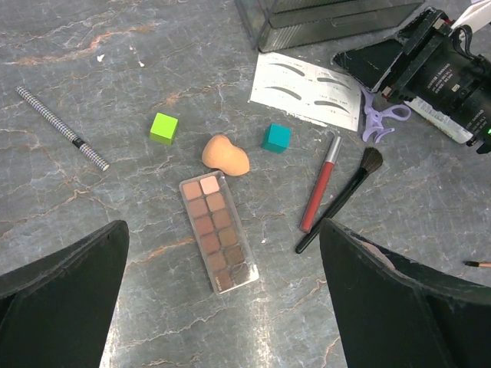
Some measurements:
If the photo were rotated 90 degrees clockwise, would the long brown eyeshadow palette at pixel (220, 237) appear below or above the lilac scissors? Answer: above
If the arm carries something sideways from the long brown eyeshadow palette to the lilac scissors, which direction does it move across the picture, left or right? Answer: right
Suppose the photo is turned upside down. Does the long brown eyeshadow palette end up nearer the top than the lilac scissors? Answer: yes
